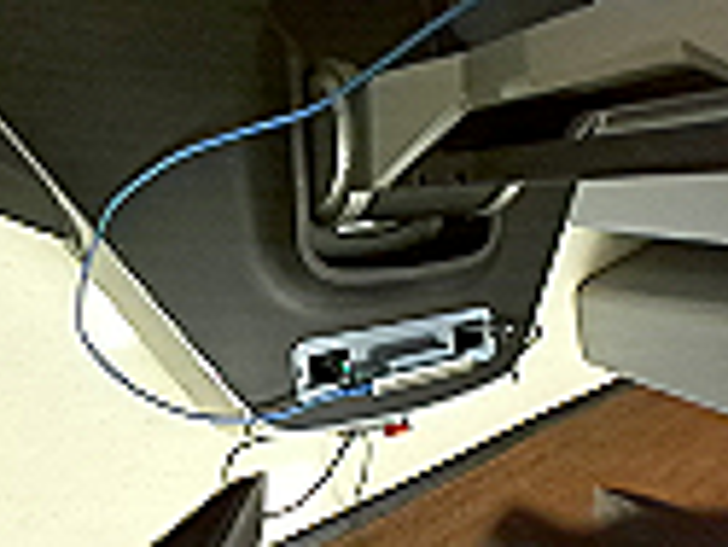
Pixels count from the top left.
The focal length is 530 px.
**camera to pixel x=14, y=427 distance pls
In meters, please.**
0.636 meters

**Which of these is closer to the viewer: pixel x=404, y=276 or pixel x=107, y=171?**
pixel x=107, y=171

**I'm wondering how far pixel x=451, y=468 is from pixel x=404, y=276. In meters, please.**
0.660 meters

**pixel x=451, y=468 further from lens than pixel x=264, y=160
Return a boolean.**
true

**How far does the camera sit from pixel x=596, y=416? In meters, please.**
1.231 meters

**Estimate the distance between the camera and pixel x=107, y=96. In meters, please.**
0.372 meters

**Checking: how far is pixel x=596, y=416 from pixel x=107, y=171? In meters, please.**
1.189 meters

